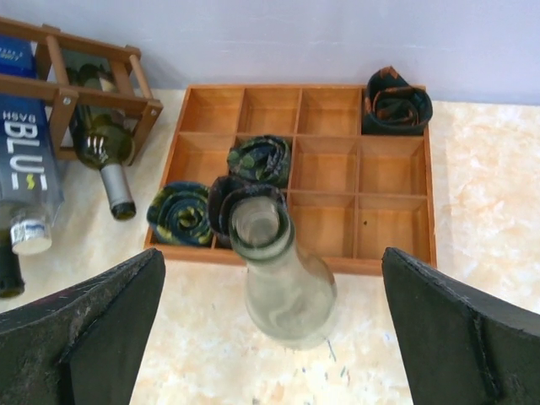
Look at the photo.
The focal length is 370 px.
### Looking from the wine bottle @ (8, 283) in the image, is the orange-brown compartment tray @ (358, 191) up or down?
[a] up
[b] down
[a]

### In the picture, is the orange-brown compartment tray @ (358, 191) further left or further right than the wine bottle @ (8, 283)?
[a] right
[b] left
[a]

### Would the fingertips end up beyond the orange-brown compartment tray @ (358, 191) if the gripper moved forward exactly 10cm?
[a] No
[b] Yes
[a]

